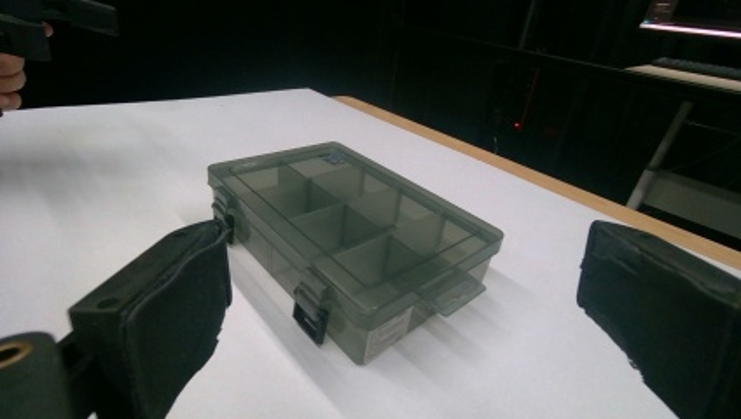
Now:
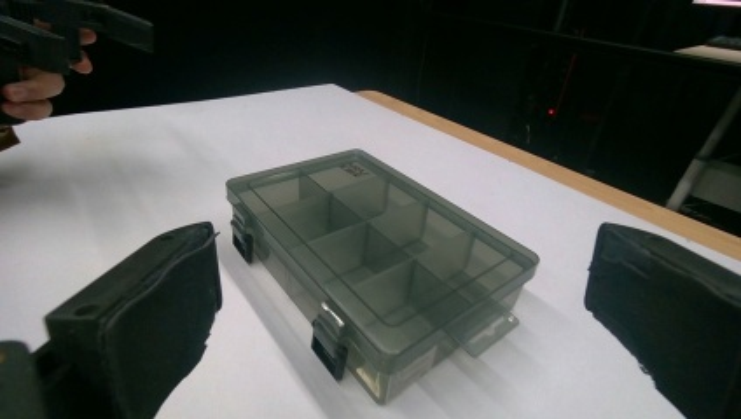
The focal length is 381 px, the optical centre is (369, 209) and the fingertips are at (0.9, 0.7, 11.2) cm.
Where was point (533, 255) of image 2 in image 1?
[499, 232]
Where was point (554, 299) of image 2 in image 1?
[519, 276]
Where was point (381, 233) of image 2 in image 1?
[358, 212]
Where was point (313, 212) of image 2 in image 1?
[293, 194]
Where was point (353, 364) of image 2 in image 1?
[333, 330]
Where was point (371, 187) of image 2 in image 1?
[348, 174]
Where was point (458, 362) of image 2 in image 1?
[431, 329]
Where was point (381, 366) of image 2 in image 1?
[360, 323]
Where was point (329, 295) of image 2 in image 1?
[311, 263]
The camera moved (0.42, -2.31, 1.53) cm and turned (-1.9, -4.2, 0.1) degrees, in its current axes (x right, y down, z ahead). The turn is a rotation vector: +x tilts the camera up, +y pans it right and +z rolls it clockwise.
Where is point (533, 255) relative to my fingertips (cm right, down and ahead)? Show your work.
In image 1: (499, 232)
Lens distortion: small
Without the rotation = (499, 232) rotated by (1.9, 4.2, -0.1) degrees = (531, 220)
Parallax in y = 220 - 255 = -35 px
Pixels from centre = 220 - 209 = 11 px
Depth = (focal length · move down - pixels from centre · move ahead) / parallax = (381 · (-2.31) - 11 · 1.53) / (-35) = (-880.11 - 16.83) / (-35) = -896.94 / (-35) = 25.6 cm
Right of the camera = (x - centre x) · depth / focal length = (533 - 369) · 25.6 / 381 = 11.0 cm
Down from the camera = (y - centre y) · depth / focal length = (255 - 209) · 25.6 / 381 = 3.1 cm
From the fingertips = (right, down, depth) - fingertips = (11.0, 3.1, 25.6) - (0.9, 0.7, 11.2) = (10.1, 2.4, 14.4) cm
Between the fingers? no
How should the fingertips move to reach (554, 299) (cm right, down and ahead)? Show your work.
In image 1: (519, 276)
Lens distortion: small
Without the rotation = (519, 276) rotated by (1.9, 4.2, -0.1) degrees = (551, 265)
Parallax in y = 265 - 299 = -34 px
Pixels from centre = 265 - 209 = 56 px
Depth = (focal length · move down - pixels from centre · move ahead) / parallax = (381 · (-2.31) - 56 · 1.53) / (-34) = (-880.11 - 85.68) / (-34) = -965.79 / (-34) = 28.4 cm
Right of the camera = (x - centre x) · depth / focal length = (554 - 369) · 28.4 / 381 = 13.8 cm
Down from the camera = (y - centre y) · depth / focal length = (299 - 209) · 28.4 / 381 = 6.7 cm
From the fingertips = (right, down, depth) - fingertips = (13.8, 6.7, 28.4) - (0.9, 0.7, 11.2) = (12.9, 6.0, 17.2) cm
Between the fingers? no
